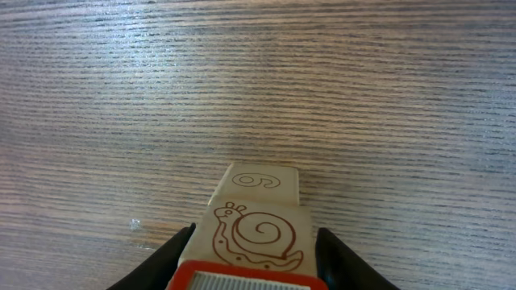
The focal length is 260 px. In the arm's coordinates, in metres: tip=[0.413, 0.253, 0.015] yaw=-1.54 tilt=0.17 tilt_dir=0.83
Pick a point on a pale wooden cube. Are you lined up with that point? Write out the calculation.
Pale wooden cube: pixel (251, 234)
Spot straight below the gripper: (262, 202)
Error right in the image ≈ 0.002 m
Error up in the image ≈ 0.020 m (measured parallel to the ground, though from here the point appears below the landing spot)
Image right, in the arm's axes = (cos(yaw), sin(yaw)) = (cos(-1.54), sin(-1.54)) = (0.031, -1.000)
Image up, in the arm's axes = (-sin(yaw), cos(yaw)) = (1.000, 0.031)
Move = error right × image right + error up × image up = 0.002 × (0.031, -1.000) + 0.020 × (1.000, 0.031) = (0.020, -0.001) m
Goal = tip + move = (0.413, 0.253) + (0.020, -0.001) = (0.433, 0.252) m
Distance to move = √(0.020² + (-0.001)²) = 0.02002 m
Lined up (within 0.02 m)? 0.02002 ≥ 0.02, so no
